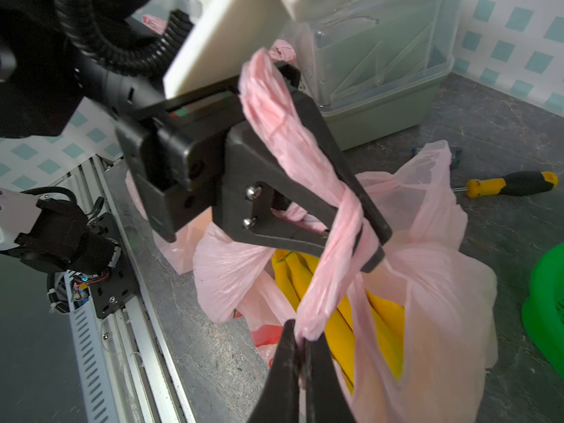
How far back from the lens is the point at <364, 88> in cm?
33.6 cm

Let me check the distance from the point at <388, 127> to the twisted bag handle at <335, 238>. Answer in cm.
39.1 cm

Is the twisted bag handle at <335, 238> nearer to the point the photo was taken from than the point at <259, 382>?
Yes

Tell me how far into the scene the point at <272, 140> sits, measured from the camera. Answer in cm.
9.4 cm

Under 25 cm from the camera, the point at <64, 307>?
No

